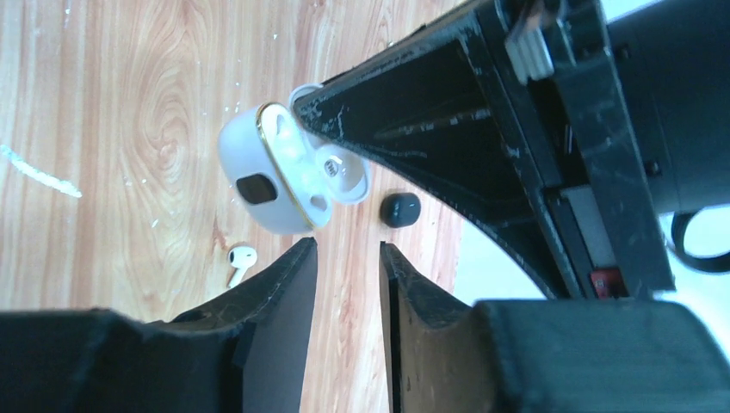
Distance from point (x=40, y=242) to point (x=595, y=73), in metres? Approximately 0.217 m.
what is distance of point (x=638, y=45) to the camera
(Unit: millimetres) Approximately 84 mm.
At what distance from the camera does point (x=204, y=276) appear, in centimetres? Approximately 23.9 cm.
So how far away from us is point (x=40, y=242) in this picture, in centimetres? Approximately 16.5 cm.
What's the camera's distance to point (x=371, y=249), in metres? Approximately 0.408 m.
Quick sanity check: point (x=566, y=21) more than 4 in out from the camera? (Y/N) N.
